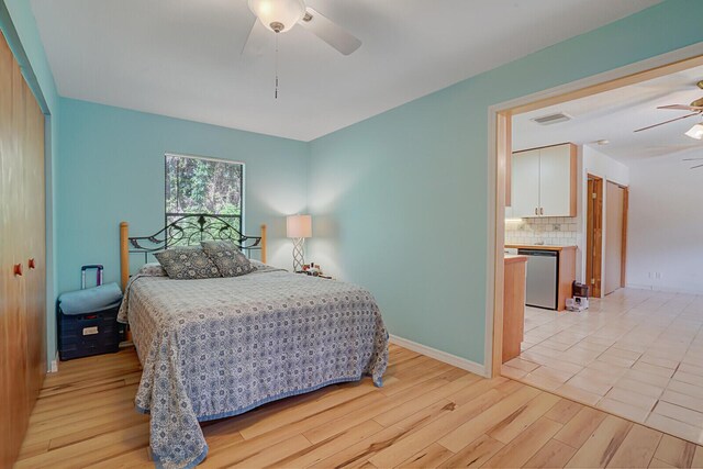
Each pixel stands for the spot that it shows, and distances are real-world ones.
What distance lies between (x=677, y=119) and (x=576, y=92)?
229 cm

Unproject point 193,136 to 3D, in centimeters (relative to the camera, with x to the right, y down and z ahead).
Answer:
(-186, -115, 407)

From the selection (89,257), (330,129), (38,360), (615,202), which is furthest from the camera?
(615,202)

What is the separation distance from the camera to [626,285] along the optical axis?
6.69 metres

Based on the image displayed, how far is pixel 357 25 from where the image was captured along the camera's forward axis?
2.17 metres

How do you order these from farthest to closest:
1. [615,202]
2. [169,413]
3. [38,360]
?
[615,202], [38,360], [169,413]

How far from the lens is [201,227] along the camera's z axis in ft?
13.8

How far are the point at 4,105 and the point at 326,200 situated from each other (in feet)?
11.2

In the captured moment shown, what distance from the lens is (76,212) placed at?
340cm

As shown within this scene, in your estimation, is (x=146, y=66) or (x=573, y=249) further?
(x=573, y=249)

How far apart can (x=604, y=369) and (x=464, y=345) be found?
3.82 feet

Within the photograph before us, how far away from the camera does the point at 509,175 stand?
9.62ft

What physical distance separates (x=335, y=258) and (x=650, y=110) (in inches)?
150

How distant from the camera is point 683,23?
6.17ft

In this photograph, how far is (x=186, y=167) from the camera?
4.10 meters

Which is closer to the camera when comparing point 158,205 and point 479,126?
point 479,126

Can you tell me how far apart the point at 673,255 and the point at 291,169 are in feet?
22.3

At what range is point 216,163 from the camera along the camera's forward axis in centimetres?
432

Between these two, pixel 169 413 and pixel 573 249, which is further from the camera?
pixel 573 249

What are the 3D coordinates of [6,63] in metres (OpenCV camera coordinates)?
(-1.54, -0.76, 1.54)

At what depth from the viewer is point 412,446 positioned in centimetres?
190

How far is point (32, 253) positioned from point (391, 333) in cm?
302

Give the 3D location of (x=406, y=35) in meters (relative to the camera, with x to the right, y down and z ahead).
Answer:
(0.37, -1.31, 2.27)
